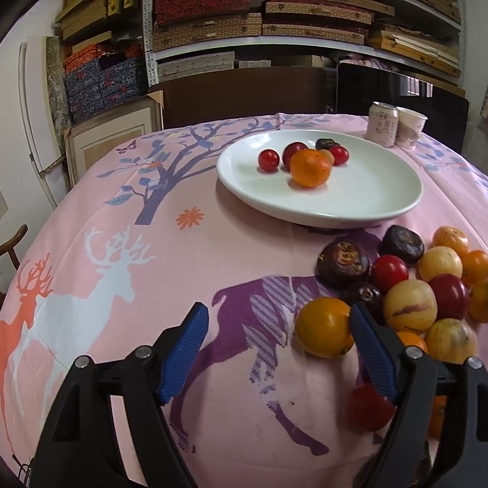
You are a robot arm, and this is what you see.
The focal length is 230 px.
Relative to the camera, the orange-yellow fruit at pixel (309, 166) sits at a depth of 23.7 cm.
The real-world width of the orange-yellow fruit at pixel (309, 166) is close to 4.6 cm.
Taking depth into account, the white plate at pixel (376, 187) and the red tomato at pixel (368, 412) are 25.9 cm apart.
